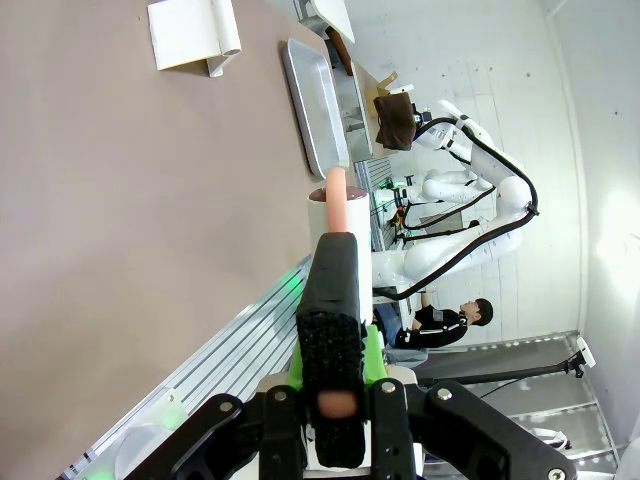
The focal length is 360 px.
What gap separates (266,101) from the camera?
25.91 inches

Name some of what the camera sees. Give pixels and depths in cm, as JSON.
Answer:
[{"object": "table", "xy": [109, 199], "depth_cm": 31.5}]

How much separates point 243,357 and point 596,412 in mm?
3960

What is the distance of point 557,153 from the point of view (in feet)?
10.66

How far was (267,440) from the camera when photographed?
0.09 metres

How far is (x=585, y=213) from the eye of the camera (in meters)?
3.28

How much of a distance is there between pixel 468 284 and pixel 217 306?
160.20 inches

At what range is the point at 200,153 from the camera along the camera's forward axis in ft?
1.51

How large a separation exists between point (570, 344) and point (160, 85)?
192.41 inches

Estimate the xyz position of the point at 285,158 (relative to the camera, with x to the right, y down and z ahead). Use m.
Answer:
(-0.085, -0.203, 0.711)

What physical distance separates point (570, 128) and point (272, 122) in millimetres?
3827

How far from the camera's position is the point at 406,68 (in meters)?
3.58

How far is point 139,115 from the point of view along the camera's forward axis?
357 mm

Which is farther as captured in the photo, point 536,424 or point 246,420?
point 536,424

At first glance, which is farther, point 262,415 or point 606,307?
point 606,307

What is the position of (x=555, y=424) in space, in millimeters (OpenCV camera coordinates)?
(2357, 1715, 2933)

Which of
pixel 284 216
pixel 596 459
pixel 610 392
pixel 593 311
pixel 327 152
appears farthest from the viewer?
pixel 593 311

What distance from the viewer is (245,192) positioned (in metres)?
0.56
